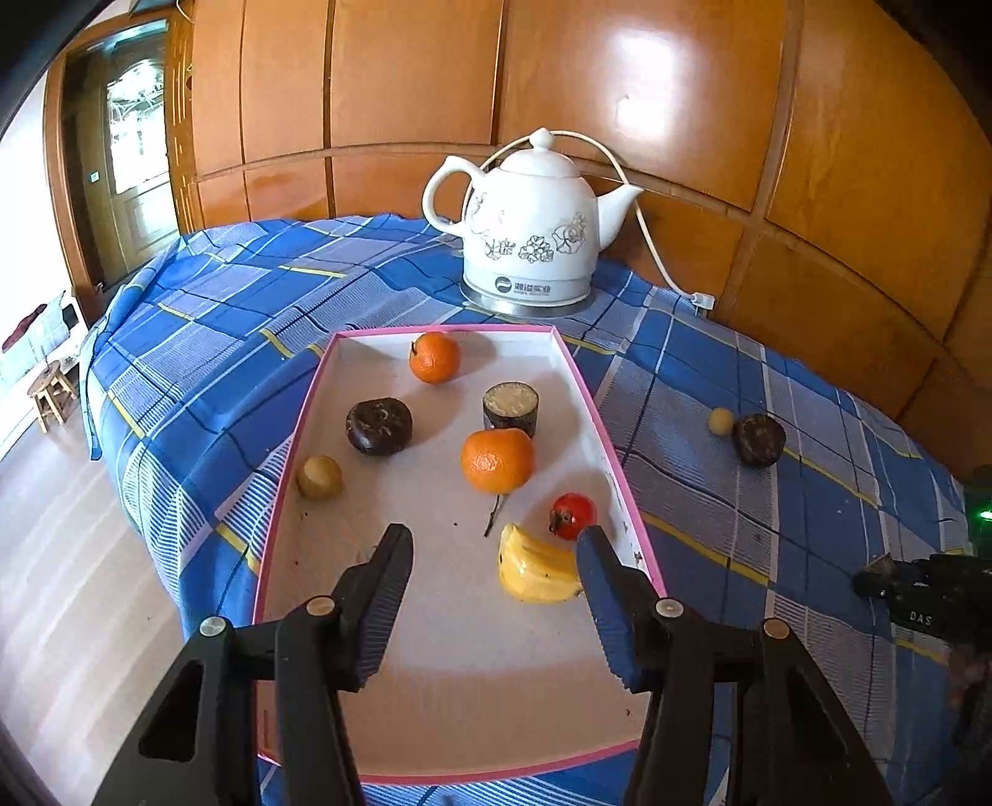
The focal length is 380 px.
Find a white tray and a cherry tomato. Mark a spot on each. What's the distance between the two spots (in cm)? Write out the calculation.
White tray: pixel (487, 684), depth ≈ 14.6 cm
Cherry tomato: pixel (573, 510), depth ≈ 19.1 cm
Offset across the image ≈ 8.6 cm
Depth offset = 19.1 - 14.6 = 4.5 cm
Distance = sqrt(offset across the image^2 + depth offset^2) = sqrt(8.6^2 + 4.5^2) = 9.7 cm
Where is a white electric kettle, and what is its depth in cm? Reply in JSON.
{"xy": [535, 227], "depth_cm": 31.6}
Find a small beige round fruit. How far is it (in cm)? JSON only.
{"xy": [318, 477], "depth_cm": 19.4}
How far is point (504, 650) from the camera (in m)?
0.158
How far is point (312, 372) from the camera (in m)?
0.276
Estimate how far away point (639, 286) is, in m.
0.476
